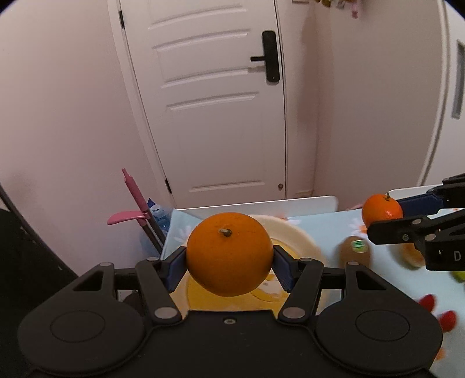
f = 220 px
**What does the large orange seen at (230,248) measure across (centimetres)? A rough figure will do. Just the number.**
5

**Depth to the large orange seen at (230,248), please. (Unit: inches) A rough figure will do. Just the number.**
5

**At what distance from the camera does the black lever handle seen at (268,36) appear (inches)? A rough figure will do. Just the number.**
31

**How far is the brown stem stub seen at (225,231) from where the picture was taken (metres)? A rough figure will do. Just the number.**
0.13

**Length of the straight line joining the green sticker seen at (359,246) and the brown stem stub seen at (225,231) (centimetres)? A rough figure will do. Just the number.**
22

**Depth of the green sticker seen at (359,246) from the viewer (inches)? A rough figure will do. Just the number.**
10

